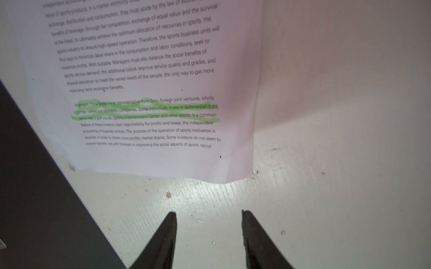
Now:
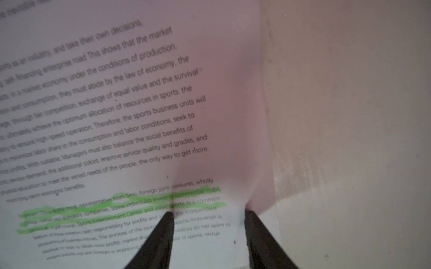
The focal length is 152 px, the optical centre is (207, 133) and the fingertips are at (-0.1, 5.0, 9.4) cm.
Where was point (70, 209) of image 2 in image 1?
[110, 104]
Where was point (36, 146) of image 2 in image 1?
[97, 50]
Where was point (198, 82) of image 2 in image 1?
[216, 15]
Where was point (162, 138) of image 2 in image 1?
[184, 57]
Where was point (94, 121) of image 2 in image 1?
[139, 37]
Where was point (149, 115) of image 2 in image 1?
[178, 37]
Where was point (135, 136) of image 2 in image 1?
[165, 53]
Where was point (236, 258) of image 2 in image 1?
[219, 171]
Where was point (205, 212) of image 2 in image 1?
[204, 125]
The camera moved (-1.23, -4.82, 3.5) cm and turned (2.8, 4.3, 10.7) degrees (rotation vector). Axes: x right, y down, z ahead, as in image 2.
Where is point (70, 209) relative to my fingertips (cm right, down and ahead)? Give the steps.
Match in image 1: (110, 104)
Lens distortion: small
Without the rotation = (110, 104) rotated by (-2.8, -4.3, -10.7) degrees = (90, 131)
Disparity in y = 131 - 209 = -78 px
Pixels from centre = 131 - 133 = -2 px
Depth = (focal length * move down - pixels from centre * move ahead) / disparity = (152 * (-4.82) - (-2) * 3.5) / (-78) = (-732.64 - (-7)) / (-78) = -725.64 / (-78) = 9.3 cm
Right of the camera: about -8.4 cm
Down from the camera: about 4.4 cm
Offset = (right, down, depth) - fingertips = (-8.4, 4.4, 9.3) - (-0.1, 5.0, 9.4) = (-8.3, -0.6, -0.1) cm
Between the fingers? no
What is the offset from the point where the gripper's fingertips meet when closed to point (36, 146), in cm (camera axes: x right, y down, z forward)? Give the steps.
Match in image 1: (97, 50)
Lens distortion: small, but non-square pixels can throw off triangulation
Depth: about 8.9 cm
Right of the camera = (x - centre x) * depth / focal length = (36 - 207) * 8.9 / 152 = -10.0 cm
Down from the camera = (y - centre y) * depth / focal length = (146 - 133) * 8.9 / 152 = 0.8 cm
Offset = (right, down, depth) - fingertips = (-10.0, 0.8, 8.9) - (-0.1, 5.0, 9.4) = (-9.9, -4.2, -0.5) cm
Between the fingers? no
